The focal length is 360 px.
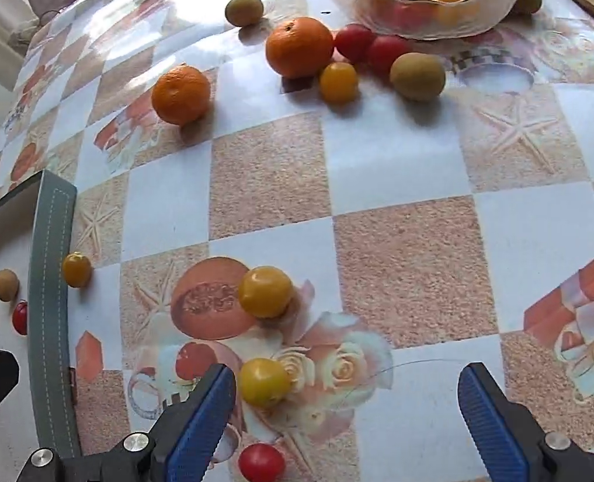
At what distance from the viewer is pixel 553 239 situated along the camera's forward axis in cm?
13.1

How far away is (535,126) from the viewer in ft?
0.481

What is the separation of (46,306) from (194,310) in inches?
4.51

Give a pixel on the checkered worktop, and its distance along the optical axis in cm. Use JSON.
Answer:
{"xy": [413, 257], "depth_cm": 14.9}

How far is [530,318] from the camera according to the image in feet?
0.411

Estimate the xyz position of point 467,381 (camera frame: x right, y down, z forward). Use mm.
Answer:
(51, 42, 94)

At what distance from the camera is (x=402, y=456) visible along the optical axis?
12.7 centimetres

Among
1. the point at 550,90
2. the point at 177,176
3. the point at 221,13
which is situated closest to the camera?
the point at 550,90

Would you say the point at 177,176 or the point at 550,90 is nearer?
the point at 550,90

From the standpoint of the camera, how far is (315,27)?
169 millimetres

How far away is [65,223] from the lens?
22.3cm

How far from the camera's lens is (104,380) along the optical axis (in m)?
0.185

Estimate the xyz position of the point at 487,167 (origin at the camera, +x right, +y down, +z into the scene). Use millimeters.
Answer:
(88, -37, 149)

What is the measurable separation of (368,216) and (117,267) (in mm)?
151

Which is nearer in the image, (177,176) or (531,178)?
(531,178)

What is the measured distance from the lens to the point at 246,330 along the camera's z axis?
0.539 ft

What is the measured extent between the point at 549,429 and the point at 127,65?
385 millimetres

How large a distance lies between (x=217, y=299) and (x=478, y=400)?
12.8 centimetres

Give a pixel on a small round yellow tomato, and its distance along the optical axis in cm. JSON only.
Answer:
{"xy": [264, 382], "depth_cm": 13.6}
